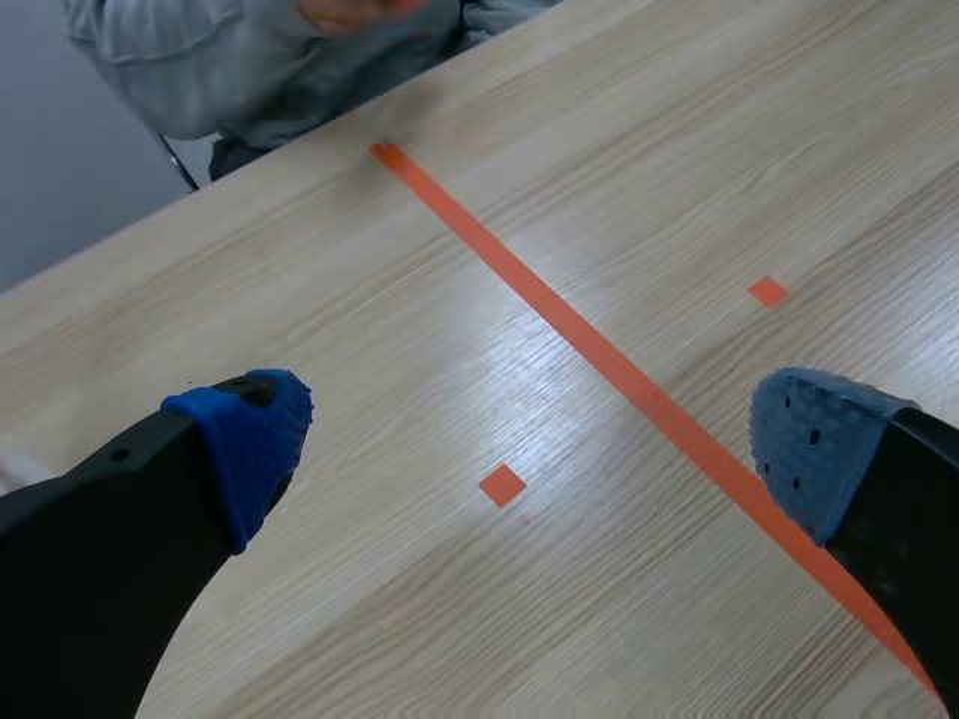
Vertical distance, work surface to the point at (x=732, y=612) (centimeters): 0.0
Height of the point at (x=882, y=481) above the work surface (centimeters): 23.3
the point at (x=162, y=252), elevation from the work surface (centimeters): 0.0
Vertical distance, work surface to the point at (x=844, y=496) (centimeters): 22.7
